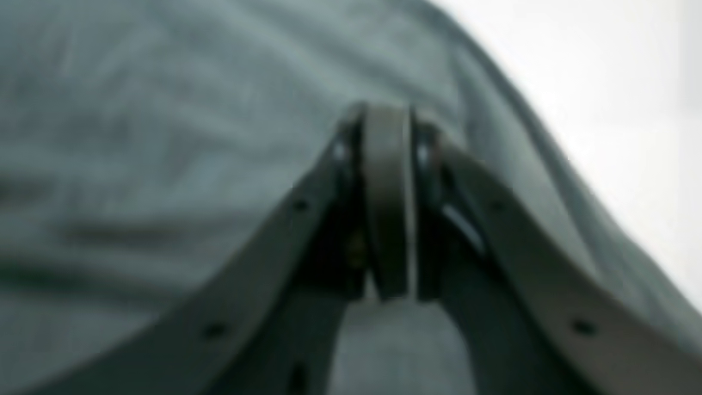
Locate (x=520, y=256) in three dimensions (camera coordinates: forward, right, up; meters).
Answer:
(0.069, 0.026, -0.009)

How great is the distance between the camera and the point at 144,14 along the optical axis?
0.800 ft

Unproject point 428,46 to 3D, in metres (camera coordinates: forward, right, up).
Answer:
(0.240, 0.041, 0.079)

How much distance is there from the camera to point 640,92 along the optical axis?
24.0 centimetres

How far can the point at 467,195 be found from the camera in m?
0.084

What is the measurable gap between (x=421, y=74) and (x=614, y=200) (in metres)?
0.119

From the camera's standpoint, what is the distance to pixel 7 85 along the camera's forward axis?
0.241m

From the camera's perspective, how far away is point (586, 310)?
0.191 ft

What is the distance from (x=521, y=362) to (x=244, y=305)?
1.52 inches

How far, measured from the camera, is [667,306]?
0.218 meters

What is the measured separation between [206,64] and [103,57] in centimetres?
5.0

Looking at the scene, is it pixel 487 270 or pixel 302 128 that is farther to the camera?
pixel 302 128

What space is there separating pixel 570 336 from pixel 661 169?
0.227m

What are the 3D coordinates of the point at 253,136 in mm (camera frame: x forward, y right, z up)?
(238, -47, 31)

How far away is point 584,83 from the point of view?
0.788ft

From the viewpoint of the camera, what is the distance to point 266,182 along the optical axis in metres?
0.235

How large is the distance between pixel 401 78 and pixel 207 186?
10.8cm

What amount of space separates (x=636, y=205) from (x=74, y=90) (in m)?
0.285

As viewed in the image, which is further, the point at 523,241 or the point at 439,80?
the point at 439,80

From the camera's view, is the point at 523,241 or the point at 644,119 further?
the point at 644,119

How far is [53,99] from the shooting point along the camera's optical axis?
24.1cm
